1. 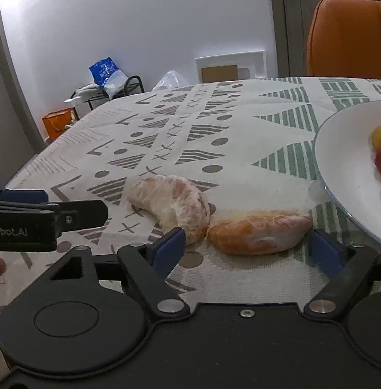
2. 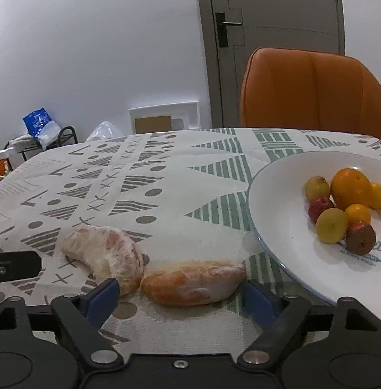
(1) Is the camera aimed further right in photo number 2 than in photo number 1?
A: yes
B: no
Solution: A: yes
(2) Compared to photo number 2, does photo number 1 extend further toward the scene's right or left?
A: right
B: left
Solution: B: left
